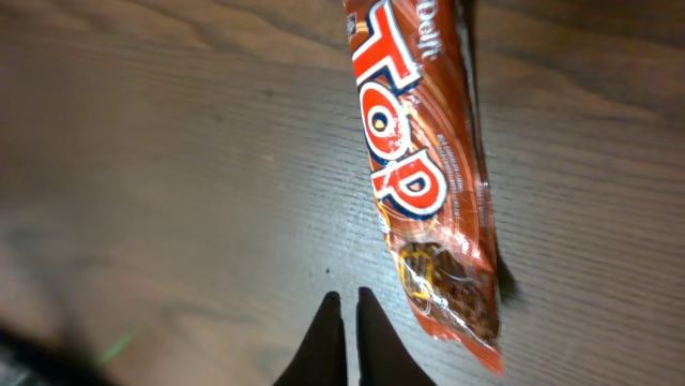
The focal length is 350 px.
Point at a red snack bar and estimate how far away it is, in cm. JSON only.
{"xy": [408, 38], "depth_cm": 12.5}
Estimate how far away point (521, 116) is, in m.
0.14
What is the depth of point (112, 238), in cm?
28.2
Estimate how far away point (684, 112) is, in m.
0.12
